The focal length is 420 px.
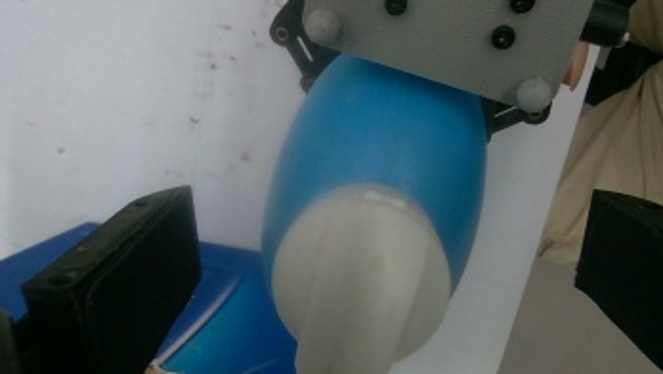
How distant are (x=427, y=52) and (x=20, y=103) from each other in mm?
381

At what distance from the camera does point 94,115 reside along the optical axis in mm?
345

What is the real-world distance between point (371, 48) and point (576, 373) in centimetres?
126.4

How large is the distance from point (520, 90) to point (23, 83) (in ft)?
1.295

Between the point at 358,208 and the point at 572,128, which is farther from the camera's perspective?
the point at 572,128

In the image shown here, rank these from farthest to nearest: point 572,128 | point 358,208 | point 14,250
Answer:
1. point 14,250
2. point 572,128
3. point 358,208

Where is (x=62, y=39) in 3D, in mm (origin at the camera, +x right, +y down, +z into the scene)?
(-215, -119, 331)

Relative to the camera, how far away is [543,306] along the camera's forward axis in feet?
3.346

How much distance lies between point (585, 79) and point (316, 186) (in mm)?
318

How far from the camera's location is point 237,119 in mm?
339

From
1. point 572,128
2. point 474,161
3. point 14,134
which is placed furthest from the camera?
point 14,134

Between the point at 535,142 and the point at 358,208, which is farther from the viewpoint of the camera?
the point at 535,142

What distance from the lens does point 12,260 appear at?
282 mm

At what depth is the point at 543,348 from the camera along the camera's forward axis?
1049 mm

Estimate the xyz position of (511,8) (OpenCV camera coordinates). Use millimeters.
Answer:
(35, -35, 79)

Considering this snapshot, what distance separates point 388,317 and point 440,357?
0.350 m

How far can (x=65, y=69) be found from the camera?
33.7 centimetres

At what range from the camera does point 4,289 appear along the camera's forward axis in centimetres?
25.1

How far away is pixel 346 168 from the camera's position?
91mm

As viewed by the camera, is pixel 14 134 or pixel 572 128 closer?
pixel 572 128

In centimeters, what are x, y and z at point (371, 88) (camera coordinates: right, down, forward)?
(1.0, -2.5, 10.4)

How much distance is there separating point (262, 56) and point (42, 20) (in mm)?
177

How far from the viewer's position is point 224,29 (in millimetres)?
322
